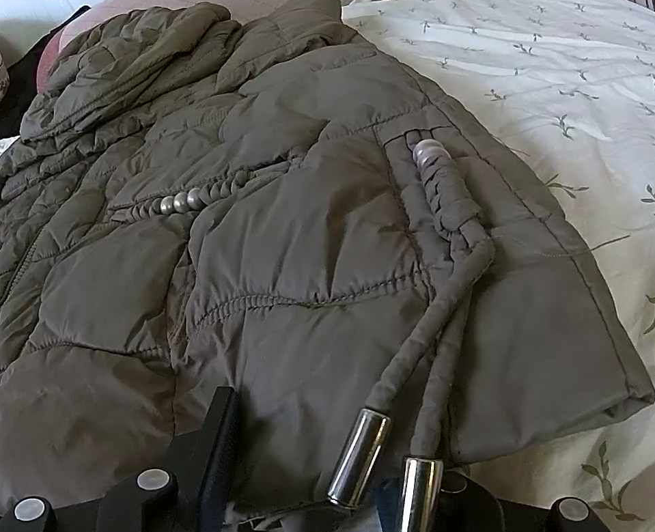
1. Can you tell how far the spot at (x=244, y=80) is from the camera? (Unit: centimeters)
34 cm.
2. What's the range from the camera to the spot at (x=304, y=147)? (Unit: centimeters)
19 cm.
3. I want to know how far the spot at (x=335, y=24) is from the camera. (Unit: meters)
0.34 m.
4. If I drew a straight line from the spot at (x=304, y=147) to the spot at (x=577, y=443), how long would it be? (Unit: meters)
0.16 m.
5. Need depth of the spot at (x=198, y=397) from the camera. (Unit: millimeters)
116 mm.
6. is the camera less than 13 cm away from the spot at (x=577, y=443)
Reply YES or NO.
YES.
